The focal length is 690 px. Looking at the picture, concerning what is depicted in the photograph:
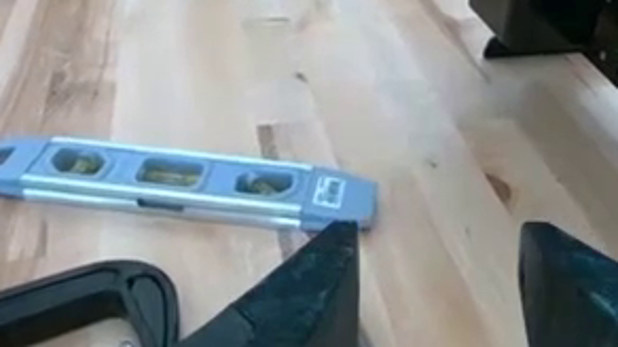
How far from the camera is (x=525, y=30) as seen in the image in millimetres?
440

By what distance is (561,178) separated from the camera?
409 millimetres

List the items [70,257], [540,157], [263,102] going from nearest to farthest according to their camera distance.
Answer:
[70,257] → [540,157] → [263,102]

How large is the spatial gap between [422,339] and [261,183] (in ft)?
0.421

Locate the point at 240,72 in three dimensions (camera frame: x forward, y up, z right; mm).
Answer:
(503, 74, -49)

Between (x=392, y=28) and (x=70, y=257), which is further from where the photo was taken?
(x=392, y=28)

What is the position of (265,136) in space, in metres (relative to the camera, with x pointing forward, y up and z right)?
(0.442, 0.024, -0.026)

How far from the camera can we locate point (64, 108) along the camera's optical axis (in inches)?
18.21

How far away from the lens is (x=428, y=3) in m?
0.605

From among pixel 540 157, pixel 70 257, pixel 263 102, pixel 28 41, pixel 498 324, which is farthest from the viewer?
pixel 28 41

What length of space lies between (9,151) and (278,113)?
0.531 ft

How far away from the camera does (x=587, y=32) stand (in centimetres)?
45.9

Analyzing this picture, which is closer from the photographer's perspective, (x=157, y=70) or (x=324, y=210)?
(x=324, y=210)

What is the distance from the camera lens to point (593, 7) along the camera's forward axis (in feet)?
1.441

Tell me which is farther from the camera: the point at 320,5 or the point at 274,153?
the point at 320,5

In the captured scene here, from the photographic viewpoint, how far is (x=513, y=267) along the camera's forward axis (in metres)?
0.352

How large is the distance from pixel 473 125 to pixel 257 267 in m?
0.187

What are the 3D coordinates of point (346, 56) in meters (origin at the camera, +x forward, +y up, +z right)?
(0.527, 0.092, 0.030)

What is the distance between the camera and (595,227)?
1.231 feet

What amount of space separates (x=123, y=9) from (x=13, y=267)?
0.963 feet

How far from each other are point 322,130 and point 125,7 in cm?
24.1

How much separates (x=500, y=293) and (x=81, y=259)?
21.0 centimetres

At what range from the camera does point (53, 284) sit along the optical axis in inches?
12.88
